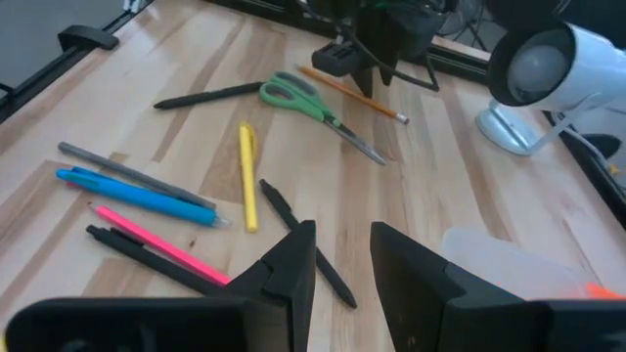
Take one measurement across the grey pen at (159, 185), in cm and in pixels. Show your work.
Actual size ~ 15.2 cm
Edge pixels: (58, 145), (214, 208)
Apparent size = sqrt((214 - 58)**2 + (208 - 145)**2) = 168 px
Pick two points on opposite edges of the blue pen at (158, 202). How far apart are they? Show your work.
Actual size ~ 14.5 cm
Edge pixels: (57, 170), (228, 225)
Apparent size = sqrt((228 - 57)**2 + (225 - 170)**2) = 180 px
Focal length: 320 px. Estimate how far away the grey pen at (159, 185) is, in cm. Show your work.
Depth = focal length * actual size / apparent size = 320 * 15.2 / 168 = 29.0 cm
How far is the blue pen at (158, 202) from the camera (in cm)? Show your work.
Depth = focal length * actual size / apparent size = 320 * 14.5 / 180 = 25.8 cm
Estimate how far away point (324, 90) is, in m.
0.459
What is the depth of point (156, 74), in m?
0.386
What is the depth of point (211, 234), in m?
0.269
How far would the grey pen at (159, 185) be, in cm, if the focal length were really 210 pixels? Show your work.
Depth = focal length * actual size / apparent size = 210 * 15.2 / 168 = 19.0 cm
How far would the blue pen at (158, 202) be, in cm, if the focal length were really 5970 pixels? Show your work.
Depth = focal length * actual size / apparent size = 5970 * 14.5 / 180 = 480.9 cm
